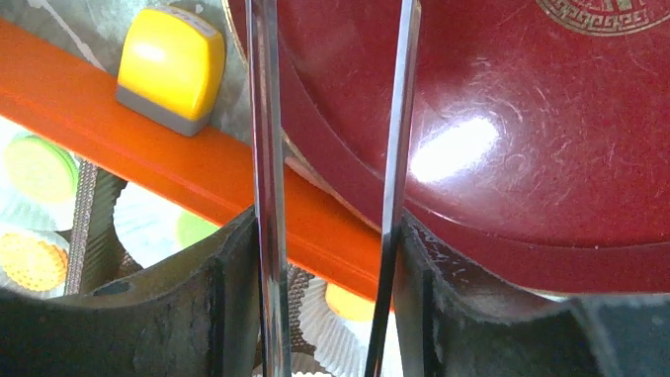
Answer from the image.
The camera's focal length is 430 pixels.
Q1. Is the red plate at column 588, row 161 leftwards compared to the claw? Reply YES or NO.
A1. NO

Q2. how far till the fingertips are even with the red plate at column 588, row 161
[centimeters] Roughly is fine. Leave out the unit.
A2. 4

